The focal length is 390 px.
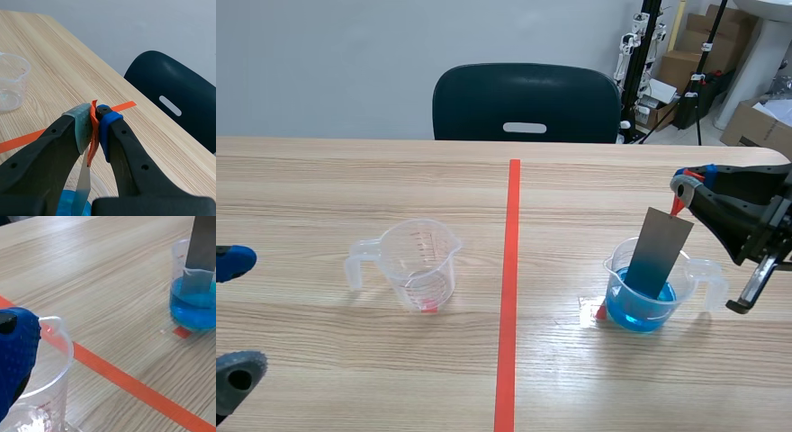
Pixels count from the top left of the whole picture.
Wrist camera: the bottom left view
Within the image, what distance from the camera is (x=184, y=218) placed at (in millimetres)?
791

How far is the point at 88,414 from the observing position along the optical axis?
35.5cm

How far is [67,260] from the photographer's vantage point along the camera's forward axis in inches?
23.62

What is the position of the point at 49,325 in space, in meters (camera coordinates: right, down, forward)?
(-0.047, 0.001, 0.323)

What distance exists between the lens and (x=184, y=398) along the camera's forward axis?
0.377m

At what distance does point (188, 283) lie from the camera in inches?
17.47

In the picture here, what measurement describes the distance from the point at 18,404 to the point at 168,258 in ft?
1.408

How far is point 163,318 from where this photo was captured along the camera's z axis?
488mm

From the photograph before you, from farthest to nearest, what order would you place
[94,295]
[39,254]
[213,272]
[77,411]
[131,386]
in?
1. [39,254]
2. [94,295]
3. [213,272]
4. [131,386]
5. [77,411]

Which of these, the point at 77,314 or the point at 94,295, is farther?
the point at 94,295

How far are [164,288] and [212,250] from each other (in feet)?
0.454

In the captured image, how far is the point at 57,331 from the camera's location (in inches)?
12.43

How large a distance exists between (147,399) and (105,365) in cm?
6.2

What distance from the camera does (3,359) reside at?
102 millimetres

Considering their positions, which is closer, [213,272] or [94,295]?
[213,272]

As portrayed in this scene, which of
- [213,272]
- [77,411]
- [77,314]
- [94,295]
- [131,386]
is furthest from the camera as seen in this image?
[94,295]

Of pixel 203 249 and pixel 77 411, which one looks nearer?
pixel 77 411

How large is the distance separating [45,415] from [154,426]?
10.9cm

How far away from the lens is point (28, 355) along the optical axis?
114mm

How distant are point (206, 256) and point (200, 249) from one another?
12 mm

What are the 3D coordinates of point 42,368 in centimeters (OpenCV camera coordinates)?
(-6.5, 4.6, 40.1)

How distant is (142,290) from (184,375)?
17.6cm

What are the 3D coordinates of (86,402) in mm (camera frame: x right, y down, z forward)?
(-19, 74, 367)
